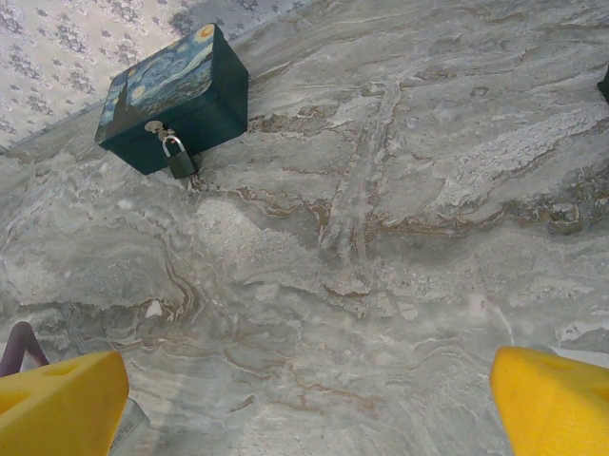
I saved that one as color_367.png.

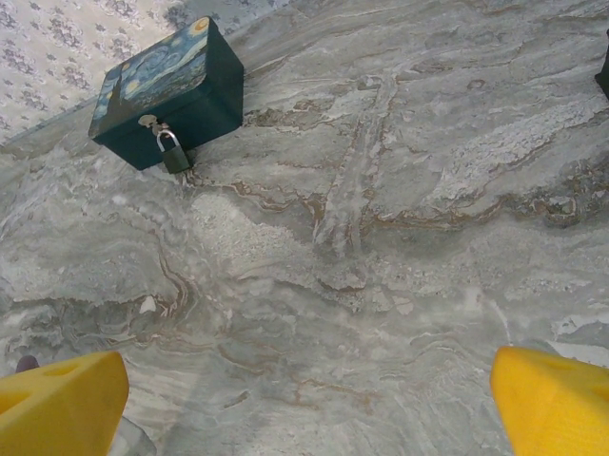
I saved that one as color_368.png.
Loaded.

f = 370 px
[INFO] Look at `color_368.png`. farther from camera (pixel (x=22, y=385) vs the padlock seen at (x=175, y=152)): the padlock seen at (x=175, y=152)
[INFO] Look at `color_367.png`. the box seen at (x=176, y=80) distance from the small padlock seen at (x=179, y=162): 9.1 centimetres
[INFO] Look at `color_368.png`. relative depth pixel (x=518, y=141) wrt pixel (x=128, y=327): -8.9 centimetres
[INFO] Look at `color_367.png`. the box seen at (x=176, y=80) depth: 42.2 centimetres
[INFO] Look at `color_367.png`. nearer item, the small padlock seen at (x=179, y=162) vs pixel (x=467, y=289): pixel (x=467, y=289)
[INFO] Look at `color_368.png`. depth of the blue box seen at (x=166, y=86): 40.9 centimetres
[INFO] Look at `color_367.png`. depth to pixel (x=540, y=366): 7.8 centimetres
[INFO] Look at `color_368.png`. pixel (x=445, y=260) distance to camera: 26.9 centimetres
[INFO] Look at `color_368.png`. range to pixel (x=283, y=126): 40.9 centimetres
